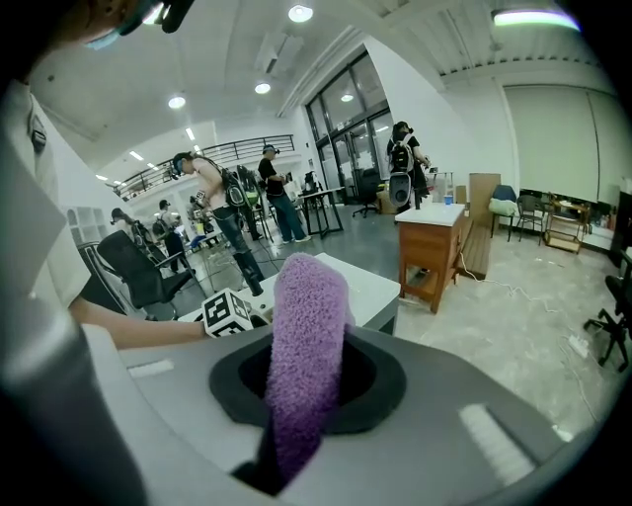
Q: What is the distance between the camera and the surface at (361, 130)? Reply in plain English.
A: That's 3.70 m.
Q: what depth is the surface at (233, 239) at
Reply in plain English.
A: 1.35 m.
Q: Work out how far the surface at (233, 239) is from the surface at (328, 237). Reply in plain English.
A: The distance is about 1.62 m.
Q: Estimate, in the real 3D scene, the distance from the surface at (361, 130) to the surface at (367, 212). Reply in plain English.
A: Estimated: 2.63 m.
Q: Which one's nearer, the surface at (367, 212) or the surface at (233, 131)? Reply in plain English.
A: The surface at (367, 212) is closer.
